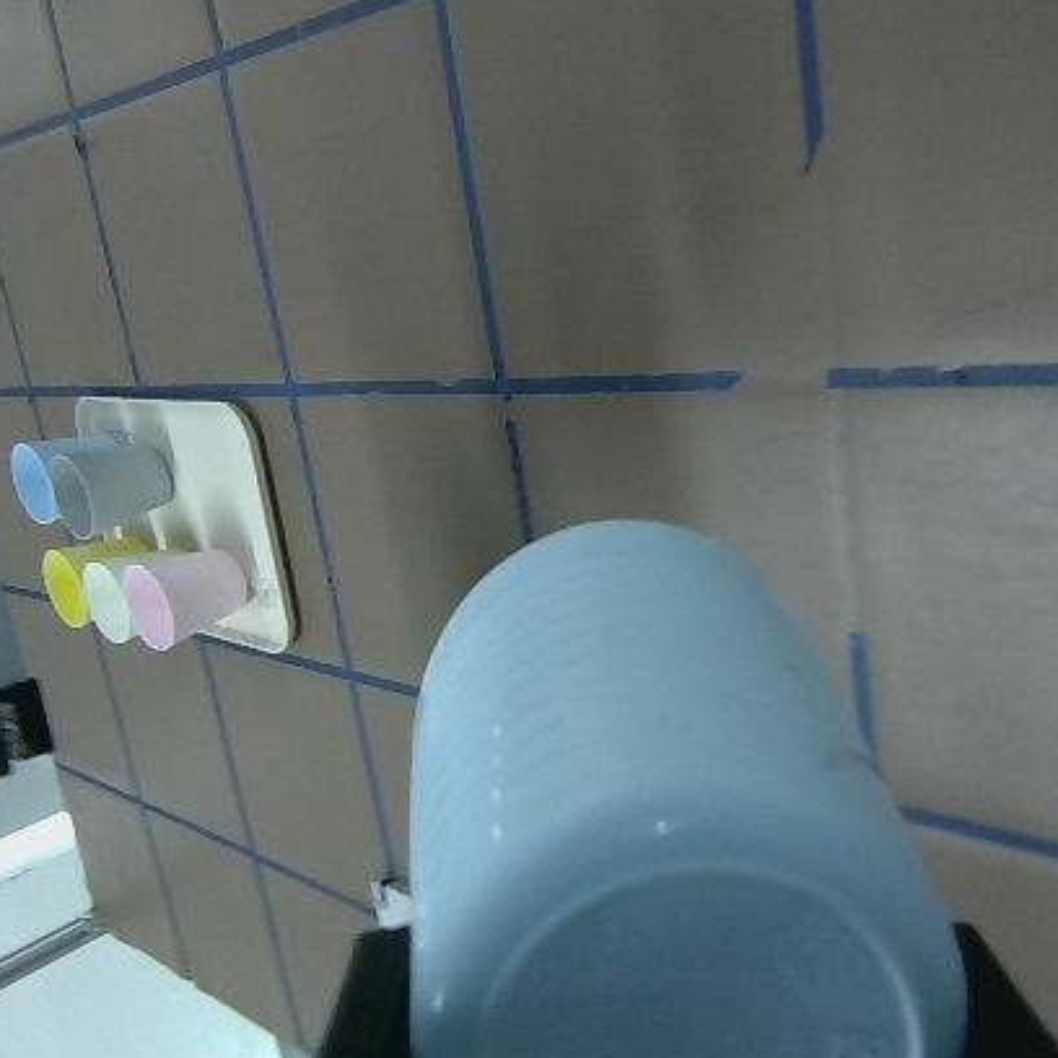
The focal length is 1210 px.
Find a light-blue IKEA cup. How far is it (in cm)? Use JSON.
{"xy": [688, 965], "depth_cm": 11.6}
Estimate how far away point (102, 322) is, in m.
1.104
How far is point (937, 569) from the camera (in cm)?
59.4
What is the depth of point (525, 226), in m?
0.713
